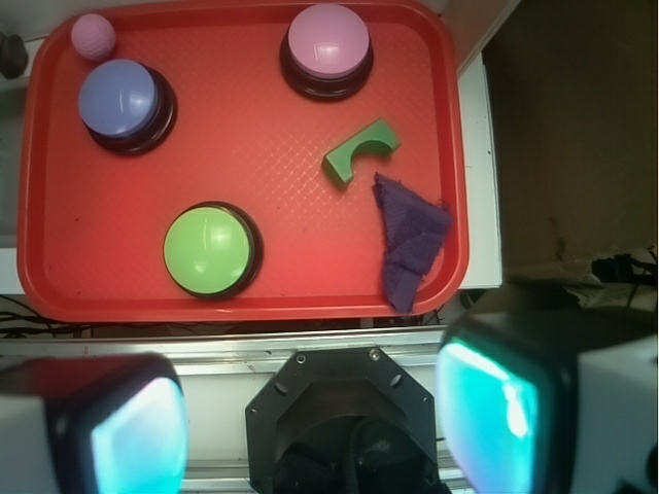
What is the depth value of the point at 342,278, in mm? Roughly 304 millimetres
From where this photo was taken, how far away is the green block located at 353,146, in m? Roughly 0.282 metres
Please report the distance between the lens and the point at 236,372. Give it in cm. Roughly 27.9 centimetres
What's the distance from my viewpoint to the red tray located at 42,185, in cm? Roughly 30.1 centimetres
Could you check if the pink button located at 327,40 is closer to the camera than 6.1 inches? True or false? False
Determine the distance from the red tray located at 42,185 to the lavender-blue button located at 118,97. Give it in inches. Roughly 4.5 inches
